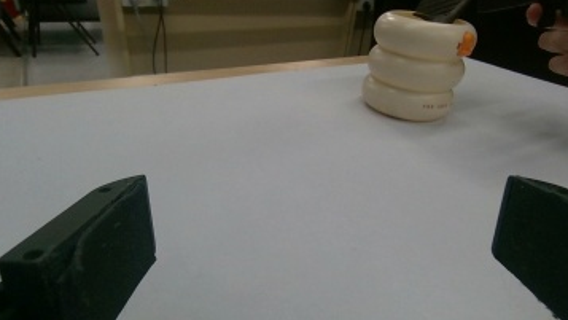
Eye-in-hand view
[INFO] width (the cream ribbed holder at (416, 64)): 9.5 centimetres
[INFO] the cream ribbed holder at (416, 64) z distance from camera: 34.4 centimetres
